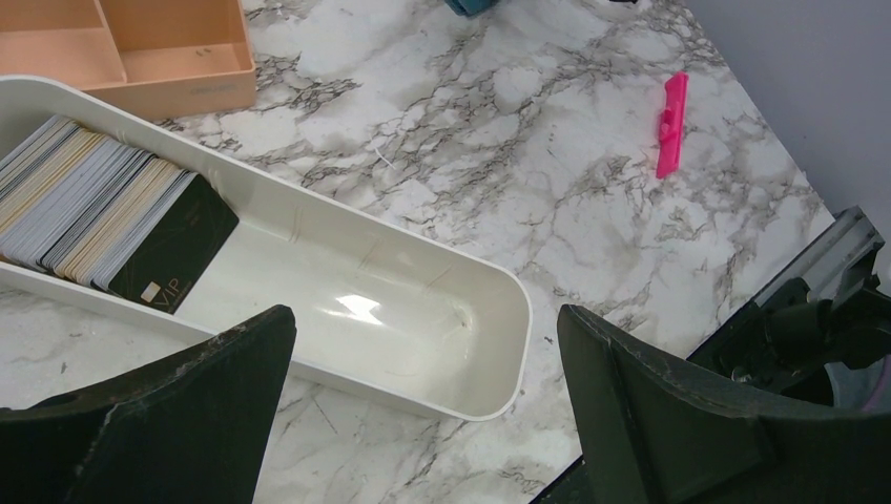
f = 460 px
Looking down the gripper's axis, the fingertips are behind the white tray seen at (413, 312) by 0.117m.
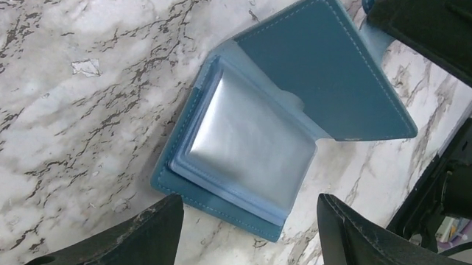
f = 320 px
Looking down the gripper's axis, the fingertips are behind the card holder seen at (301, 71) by 0.066m.
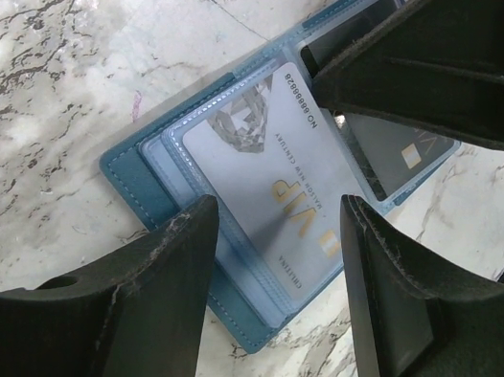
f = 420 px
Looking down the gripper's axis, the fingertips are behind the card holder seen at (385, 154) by 0.046m.
